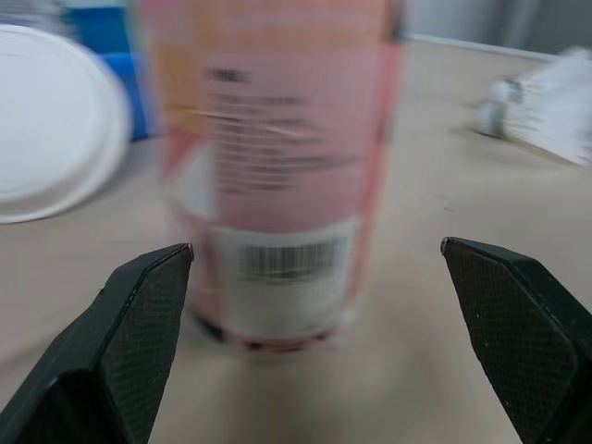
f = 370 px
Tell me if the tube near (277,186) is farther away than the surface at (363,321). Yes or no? No.
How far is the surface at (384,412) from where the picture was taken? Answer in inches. Approximately 3.8 inches.
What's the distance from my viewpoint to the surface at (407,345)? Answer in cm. Approximately 11.5 centimeters.
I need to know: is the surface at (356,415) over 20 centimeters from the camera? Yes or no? No.
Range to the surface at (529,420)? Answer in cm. Approximately 6.5 centimeters.
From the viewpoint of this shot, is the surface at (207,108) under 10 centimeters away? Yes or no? Yes.
